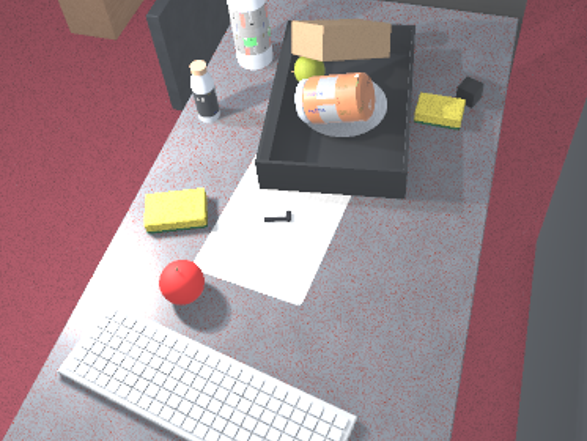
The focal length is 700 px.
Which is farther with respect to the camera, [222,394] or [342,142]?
[342,142]

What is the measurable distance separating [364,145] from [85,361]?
60.8 cm

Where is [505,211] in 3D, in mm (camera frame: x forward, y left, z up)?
(2184, -658, 28)

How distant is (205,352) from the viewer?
107.4cm

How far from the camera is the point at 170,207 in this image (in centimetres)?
122.2

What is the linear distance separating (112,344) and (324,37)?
618 mm

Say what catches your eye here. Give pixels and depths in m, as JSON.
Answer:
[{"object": "jar", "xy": [335, 98], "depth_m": 1.235}, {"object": "bottle", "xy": [247, 7], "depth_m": 1.317}, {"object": "keyboard", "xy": [213, 402], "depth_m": 1.029}]

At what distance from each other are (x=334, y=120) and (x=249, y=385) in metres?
0.497

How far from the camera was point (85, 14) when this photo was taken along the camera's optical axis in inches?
107.21

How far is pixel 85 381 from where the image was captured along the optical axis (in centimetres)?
106.4

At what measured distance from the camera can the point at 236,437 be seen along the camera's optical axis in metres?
0.999

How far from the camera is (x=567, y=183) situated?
168.7cm

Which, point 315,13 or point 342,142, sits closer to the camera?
point 342,142

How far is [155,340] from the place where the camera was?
109.4 centimetres

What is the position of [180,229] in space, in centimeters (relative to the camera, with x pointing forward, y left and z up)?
(122.2, 19.6, -1.4)

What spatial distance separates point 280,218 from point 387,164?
224mm

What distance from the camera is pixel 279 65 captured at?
134.2cm
